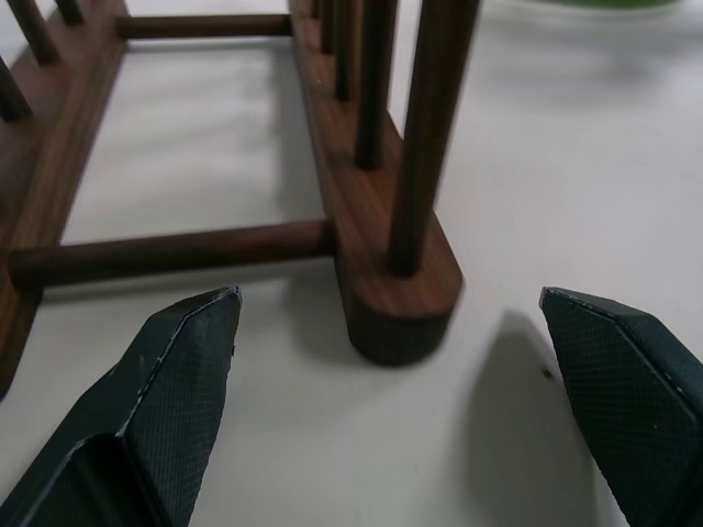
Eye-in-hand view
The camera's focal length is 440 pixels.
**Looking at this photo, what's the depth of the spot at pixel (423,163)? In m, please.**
0.072 meters

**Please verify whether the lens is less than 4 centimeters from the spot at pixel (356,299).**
nope

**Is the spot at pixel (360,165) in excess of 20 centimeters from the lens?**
nope

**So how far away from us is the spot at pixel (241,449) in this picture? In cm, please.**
8.1 centimeters

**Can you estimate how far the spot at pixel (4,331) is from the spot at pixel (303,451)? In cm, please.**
7.0 centimeters

